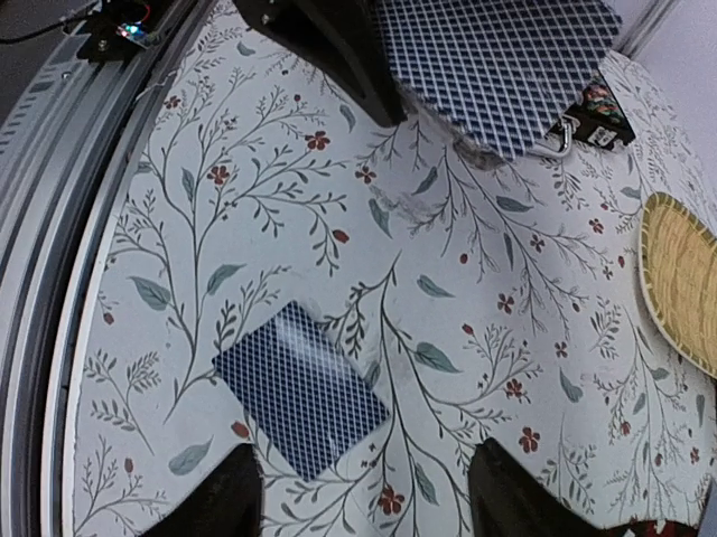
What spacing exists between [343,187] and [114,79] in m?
0.240

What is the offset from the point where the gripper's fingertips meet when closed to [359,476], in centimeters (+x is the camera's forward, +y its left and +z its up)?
(9.3, 0.2, -6.2)

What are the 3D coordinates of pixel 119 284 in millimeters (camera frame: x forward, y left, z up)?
(204, 149, -12)

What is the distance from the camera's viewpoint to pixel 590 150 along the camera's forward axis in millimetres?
338

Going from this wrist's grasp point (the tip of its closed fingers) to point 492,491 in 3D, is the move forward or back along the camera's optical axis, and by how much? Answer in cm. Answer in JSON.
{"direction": "back", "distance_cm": 1.7}

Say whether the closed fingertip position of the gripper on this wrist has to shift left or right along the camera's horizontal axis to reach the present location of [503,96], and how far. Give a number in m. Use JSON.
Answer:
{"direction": "right", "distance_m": 0.041}

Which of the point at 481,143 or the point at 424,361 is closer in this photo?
the point at 481,143

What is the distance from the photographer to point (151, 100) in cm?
26.8

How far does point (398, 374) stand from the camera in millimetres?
214

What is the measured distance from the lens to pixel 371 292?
23.1 cm

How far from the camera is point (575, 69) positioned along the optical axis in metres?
0.089

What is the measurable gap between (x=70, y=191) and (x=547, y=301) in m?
0.357

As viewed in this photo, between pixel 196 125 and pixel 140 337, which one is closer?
pixel 140 337

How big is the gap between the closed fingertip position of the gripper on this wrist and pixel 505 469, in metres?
0.038

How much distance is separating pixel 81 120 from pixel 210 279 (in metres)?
0.197

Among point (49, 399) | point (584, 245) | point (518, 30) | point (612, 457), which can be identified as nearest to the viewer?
point (518, 30)

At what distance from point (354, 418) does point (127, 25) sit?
15.87 inches

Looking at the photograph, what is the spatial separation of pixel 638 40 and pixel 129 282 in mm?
837

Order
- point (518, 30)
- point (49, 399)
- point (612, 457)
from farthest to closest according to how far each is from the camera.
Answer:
point (612, 457) > point (49, 399) > point (518, 30)

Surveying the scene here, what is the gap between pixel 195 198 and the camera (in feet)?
0.776

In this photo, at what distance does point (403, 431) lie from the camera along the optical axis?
0.200 metres

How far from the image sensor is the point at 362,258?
0.786ft

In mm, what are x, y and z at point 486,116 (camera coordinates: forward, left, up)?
(102, -37, 44)

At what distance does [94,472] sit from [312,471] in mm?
126

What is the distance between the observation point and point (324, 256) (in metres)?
0.235

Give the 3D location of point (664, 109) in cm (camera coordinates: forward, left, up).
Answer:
(44.5, -49.3, 25.4)

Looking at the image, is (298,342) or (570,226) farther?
(570,226)
